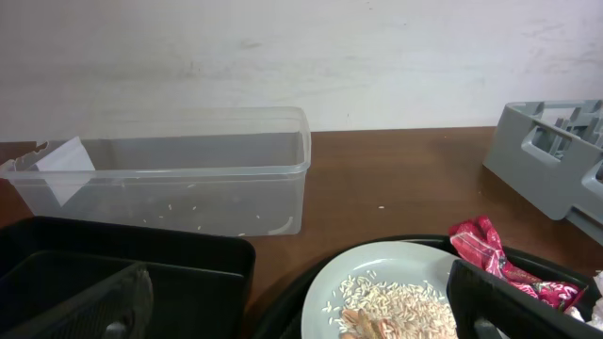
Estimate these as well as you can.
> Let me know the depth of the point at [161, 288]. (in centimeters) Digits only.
29.6
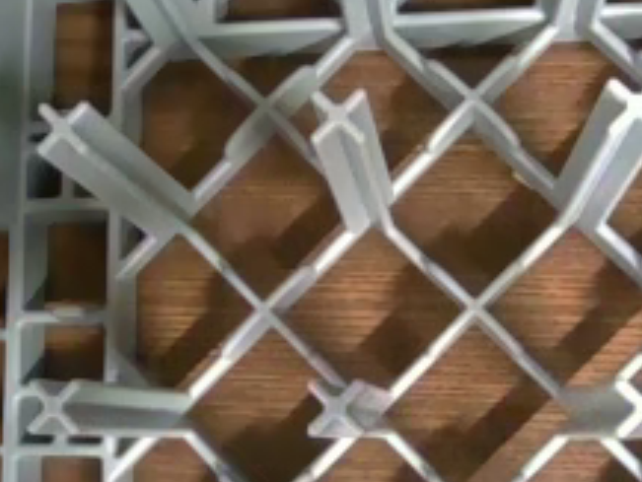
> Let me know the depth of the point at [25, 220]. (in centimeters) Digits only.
26.5
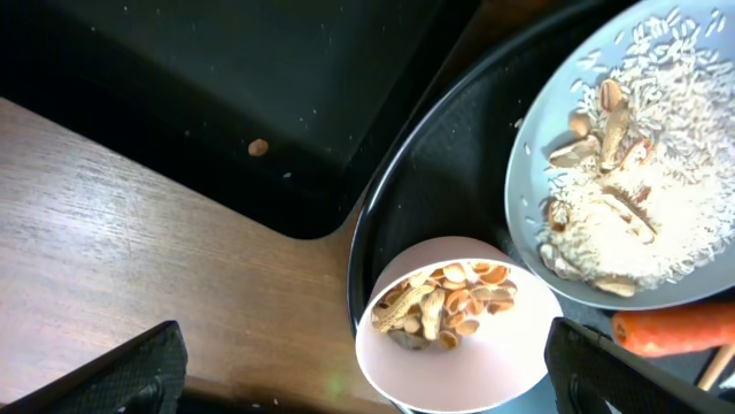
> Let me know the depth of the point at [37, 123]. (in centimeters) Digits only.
22.1
